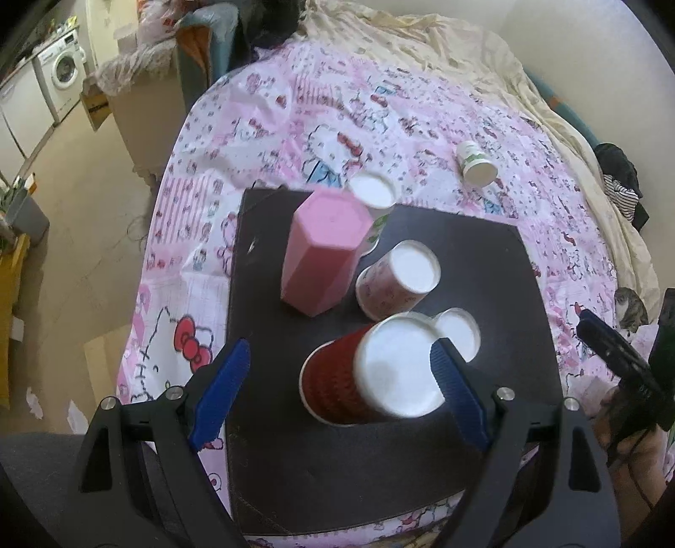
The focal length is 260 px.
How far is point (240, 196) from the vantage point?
30.8 centimetres

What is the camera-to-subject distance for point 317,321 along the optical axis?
0.263 meters

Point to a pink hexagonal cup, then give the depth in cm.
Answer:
(325, 248), 16.4 cm

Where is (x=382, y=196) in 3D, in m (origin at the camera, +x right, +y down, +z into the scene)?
(0.043, -0.074, 0.252)

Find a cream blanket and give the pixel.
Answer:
(422, 42)

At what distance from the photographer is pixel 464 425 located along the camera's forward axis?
70mm

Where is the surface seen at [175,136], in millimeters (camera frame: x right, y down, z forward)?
(-502, -411, 602)

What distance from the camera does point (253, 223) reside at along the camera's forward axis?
0.970 ft

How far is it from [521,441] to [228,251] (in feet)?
0.970

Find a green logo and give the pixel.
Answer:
(378, 224)

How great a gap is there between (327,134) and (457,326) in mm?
342

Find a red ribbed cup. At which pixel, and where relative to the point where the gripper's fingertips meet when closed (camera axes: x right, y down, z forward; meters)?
(337, 379), offset (-0.001, 0.031, 0.016)

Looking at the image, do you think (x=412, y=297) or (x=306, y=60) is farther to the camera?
(x=306, y=60)

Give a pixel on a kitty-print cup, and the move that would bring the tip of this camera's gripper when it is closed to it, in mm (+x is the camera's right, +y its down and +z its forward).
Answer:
(396, 274), offset (50, -31, 93)

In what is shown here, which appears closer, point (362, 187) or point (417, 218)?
point (362, 187)

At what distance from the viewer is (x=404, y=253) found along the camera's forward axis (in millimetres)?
238

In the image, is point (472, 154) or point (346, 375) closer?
point (346, 375)

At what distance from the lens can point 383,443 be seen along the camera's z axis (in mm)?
218

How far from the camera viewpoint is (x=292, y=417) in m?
0.214

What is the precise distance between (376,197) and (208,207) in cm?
20.7

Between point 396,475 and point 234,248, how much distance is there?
0.305m

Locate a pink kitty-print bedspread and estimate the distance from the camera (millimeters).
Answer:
(295,105), 424 millimeters

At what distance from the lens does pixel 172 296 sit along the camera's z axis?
23.7 cm
